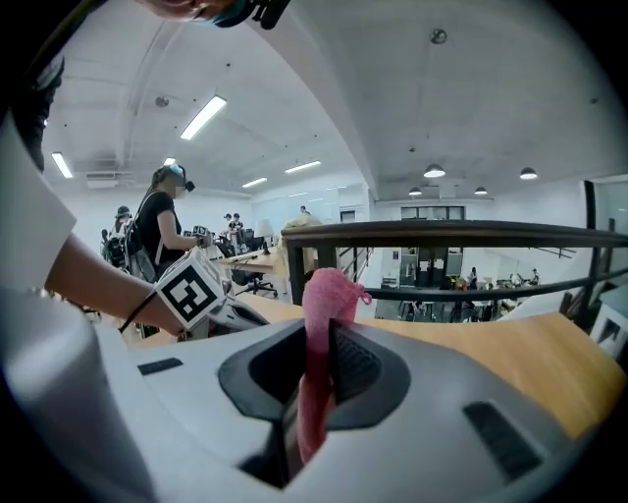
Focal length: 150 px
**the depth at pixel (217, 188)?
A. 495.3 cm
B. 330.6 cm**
A

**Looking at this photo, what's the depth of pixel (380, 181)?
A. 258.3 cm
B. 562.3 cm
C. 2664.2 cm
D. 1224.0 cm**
B

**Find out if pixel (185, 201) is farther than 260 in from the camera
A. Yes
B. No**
B

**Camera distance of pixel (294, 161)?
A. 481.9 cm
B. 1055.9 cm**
A

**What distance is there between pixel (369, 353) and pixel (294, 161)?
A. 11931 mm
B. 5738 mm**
B

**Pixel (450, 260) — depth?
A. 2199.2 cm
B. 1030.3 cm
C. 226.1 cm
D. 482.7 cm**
D

